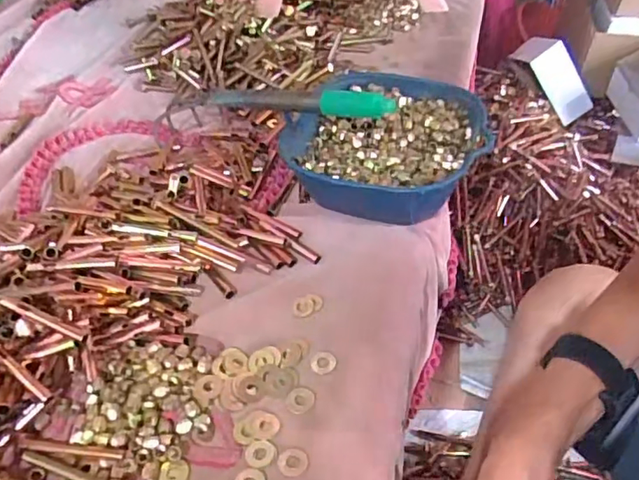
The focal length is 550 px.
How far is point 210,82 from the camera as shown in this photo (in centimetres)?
84.3

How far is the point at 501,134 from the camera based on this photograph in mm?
1125

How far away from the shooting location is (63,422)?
19.34 inches

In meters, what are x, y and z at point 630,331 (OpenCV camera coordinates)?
(0.237, 0.070, 0.401)

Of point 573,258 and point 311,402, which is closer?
point 311,402

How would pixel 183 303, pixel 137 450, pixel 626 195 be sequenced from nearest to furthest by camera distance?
pixel 137 450
pixel 183 303
pixel 626 195

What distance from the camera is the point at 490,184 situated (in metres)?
1.080

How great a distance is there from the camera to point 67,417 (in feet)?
1.617

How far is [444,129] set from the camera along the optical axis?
0.668 meters

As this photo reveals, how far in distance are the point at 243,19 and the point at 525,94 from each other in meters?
0.602

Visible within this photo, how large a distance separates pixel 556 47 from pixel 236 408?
1.006 metres

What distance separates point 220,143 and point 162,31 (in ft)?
1.282

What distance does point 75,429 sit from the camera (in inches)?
19.08

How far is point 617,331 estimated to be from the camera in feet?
1.333

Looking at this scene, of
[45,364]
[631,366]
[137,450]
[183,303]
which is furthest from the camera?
[183,303]

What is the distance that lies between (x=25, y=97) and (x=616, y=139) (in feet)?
3.686

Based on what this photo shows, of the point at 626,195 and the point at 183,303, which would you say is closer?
the point at 183,303

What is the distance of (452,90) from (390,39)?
1.096ft

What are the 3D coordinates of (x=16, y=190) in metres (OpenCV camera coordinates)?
(-0.379, -0.061, 0.717)

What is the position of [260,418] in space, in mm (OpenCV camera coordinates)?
(-50, 156, 474)

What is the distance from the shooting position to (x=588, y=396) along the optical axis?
380 mm

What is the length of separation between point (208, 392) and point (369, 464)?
0.156 m
